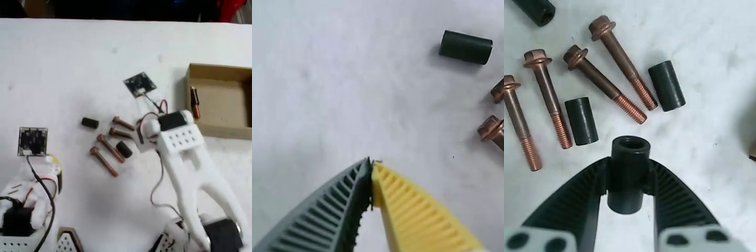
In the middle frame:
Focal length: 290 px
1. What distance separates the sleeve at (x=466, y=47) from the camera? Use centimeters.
18
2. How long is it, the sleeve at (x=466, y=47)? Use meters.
0.03
